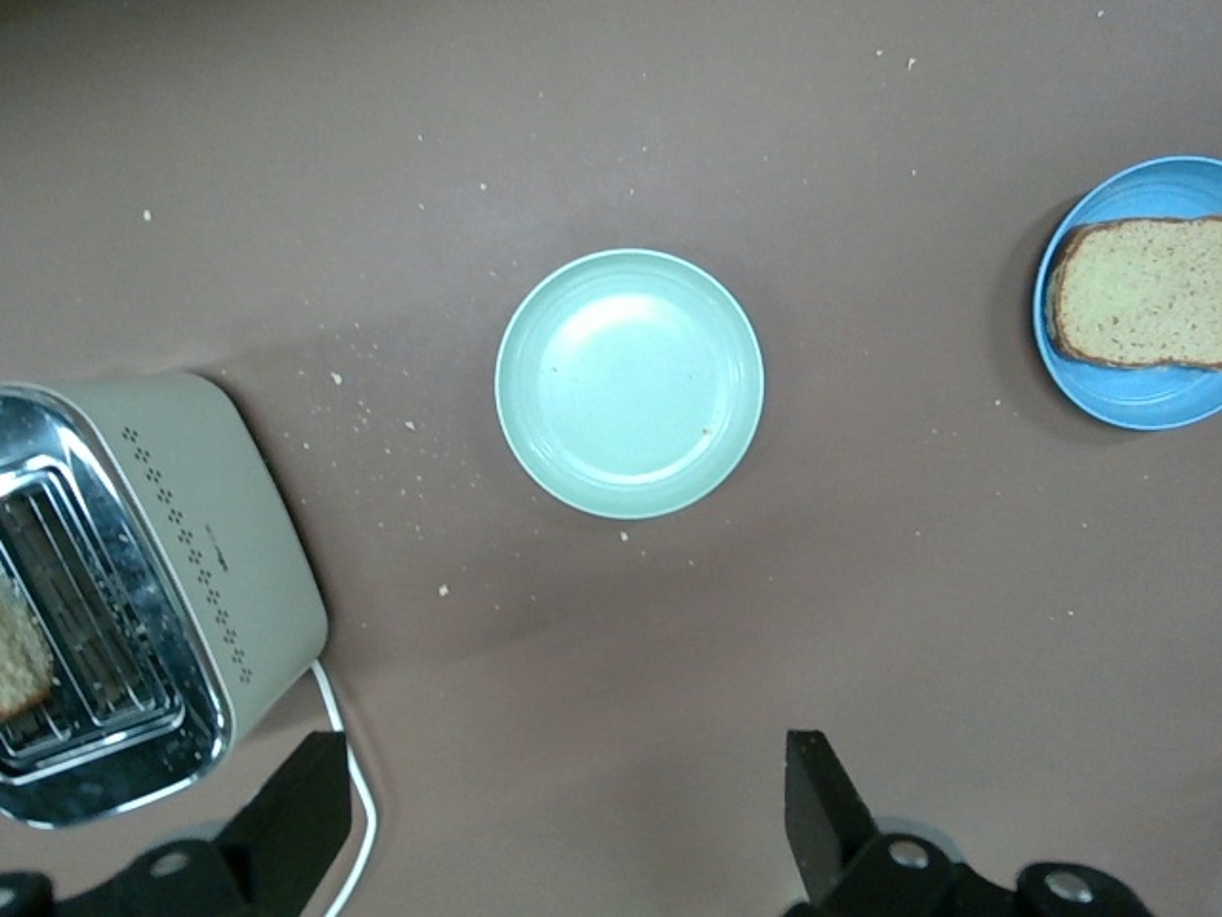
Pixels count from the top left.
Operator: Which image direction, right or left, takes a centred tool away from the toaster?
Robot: right
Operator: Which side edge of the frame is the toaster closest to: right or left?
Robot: left
